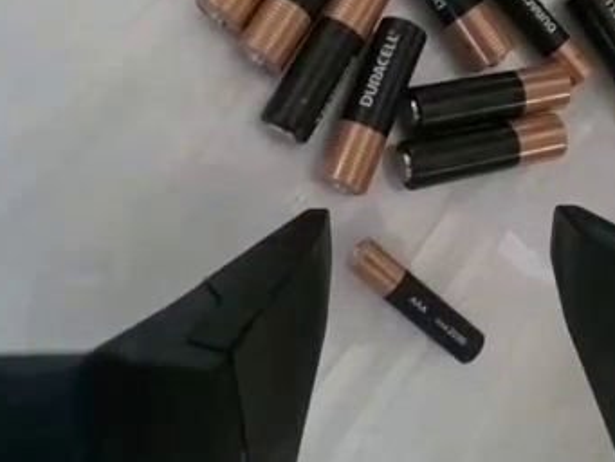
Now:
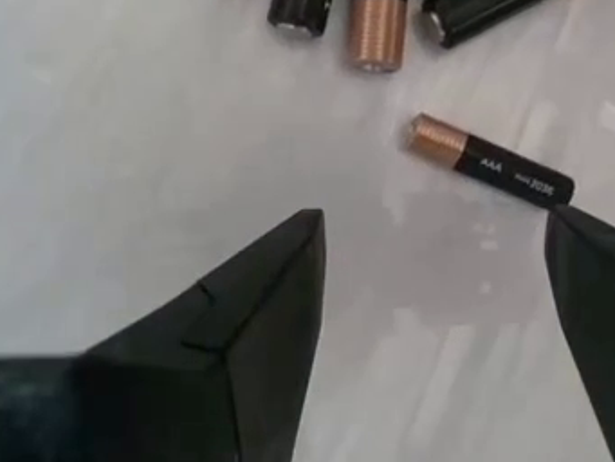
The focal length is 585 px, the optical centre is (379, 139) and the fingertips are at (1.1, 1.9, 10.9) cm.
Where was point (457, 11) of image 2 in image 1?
[427, 159]
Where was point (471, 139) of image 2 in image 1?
[407, 276]
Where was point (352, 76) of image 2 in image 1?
[319, 187]
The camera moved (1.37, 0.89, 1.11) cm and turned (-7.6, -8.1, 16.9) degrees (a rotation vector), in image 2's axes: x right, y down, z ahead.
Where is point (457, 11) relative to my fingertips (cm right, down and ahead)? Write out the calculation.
Match in image 1: (427, 159)
Lens distortion: small
With the camera's turn undone = (427, 159) rotated by (7.6, 8.1, -16.9) degrees = (504, 54)
Shift in x = 504 - 457 = 47 px
Pixels from centre = 504 - 379 = 125 px
Depth = (focal length * move right - pixels from centre * move ahead) / shift = (585 * 1.37 - 125 * 1.11) / 47 = (801.45 - 138.75) / 47 = 662.7 / 47 = 14.1 cm
Right of the camera = (x - centre x) * depth / focal length = (457 - 379) * 14.1 / 585 = 1.9 cm
Down from the camera = (y - centre y) * depth / focal length = (11 - 139) * 14.1 / 585 = -3.1 cm
From the fingertips = (right, down, depth) - fingertips = (1.9, -3.1, 14.1) - (1.1, 1.9, 10.9) = (0.8, -5.0, 3.2) cm
Between the fingers? no
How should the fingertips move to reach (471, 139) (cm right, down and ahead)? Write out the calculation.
Match in image 1: (407, 276)
Lens distortion: small
With the camera's turn undone = (407, 276) rotated by (7.6, 8.1, -16.9) degrees = (516, 173)
Shift in x = 516 - 471 = 45 px
Pixels from centre = 516 - 379 = 137 px
Depth = (focal length * move right - pixels from centre * move ahead) / shift = (585 * 1.37 - 137 * 1.11) / 45 = (801.45 - 152.07) / 45 = 649.38 / 45 = 14.4 cm
Right of the camera = (x - centre x) * depth / focal length = (471 - 379) * 14.4 / 585 = 2.3 cm
Down from the camera = (y - centre y) * depth / focal length = (139 - 139) * 14.4 / 585 = 0.0 cm
From the fingertips = (right, down, depth) - fingertips = (2.3, 0.0, 14.4) - (1.1, 1.9, 10.9) = (1.2, -1.9, 3.5) cm
Between the fingers? no
